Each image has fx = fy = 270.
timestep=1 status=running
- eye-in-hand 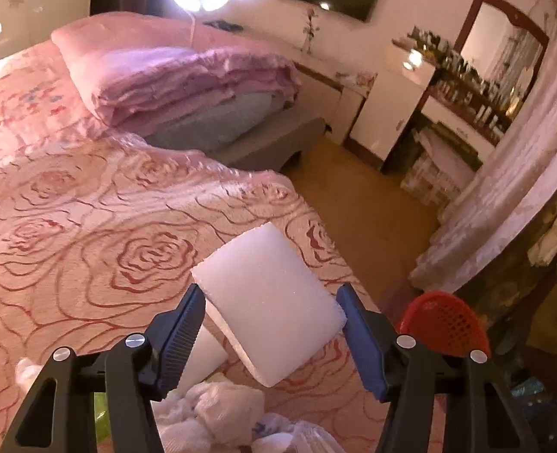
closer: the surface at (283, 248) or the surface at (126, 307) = the surface at (283, 248)
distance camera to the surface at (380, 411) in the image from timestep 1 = 17.7 cm
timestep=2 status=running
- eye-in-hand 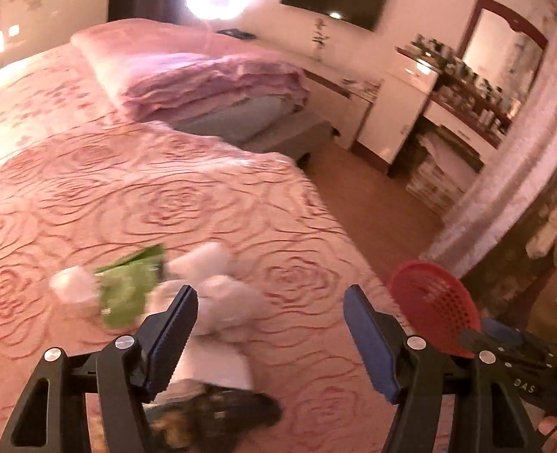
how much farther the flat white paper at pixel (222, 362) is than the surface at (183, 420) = 4.3 cm
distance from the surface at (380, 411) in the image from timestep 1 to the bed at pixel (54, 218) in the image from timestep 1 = 36.8 cm
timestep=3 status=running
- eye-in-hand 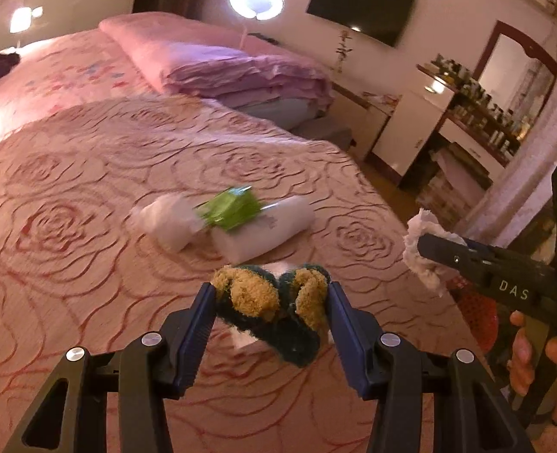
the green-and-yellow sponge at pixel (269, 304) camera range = 10.9 cm
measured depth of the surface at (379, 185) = 160.5 cm
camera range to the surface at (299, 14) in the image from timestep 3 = 195.1 cm
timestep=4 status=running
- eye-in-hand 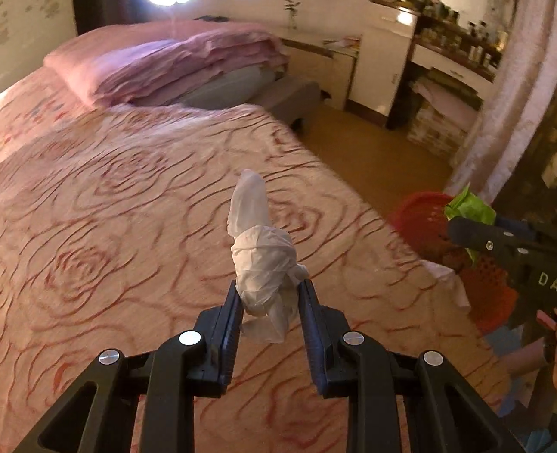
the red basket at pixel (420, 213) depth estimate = 33.7 cm
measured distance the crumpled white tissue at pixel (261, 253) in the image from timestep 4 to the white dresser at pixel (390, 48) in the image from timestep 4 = 155.5 cm
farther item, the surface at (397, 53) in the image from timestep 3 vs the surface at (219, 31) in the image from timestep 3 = the surface at (397, 53) in the image from timestep 3
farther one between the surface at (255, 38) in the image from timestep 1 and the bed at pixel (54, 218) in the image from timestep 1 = the surface at (255, 38) in the image from timestep 1
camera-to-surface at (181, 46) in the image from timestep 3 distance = 70.3 cm
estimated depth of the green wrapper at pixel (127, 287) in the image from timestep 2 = 16.5 cm
